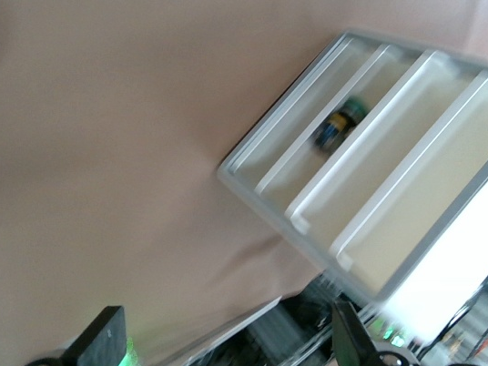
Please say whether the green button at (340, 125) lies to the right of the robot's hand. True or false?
True

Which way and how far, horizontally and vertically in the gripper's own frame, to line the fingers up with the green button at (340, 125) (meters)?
Right 0.119 m; up 0.104 m

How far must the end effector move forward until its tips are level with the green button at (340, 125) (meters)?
0.286 m

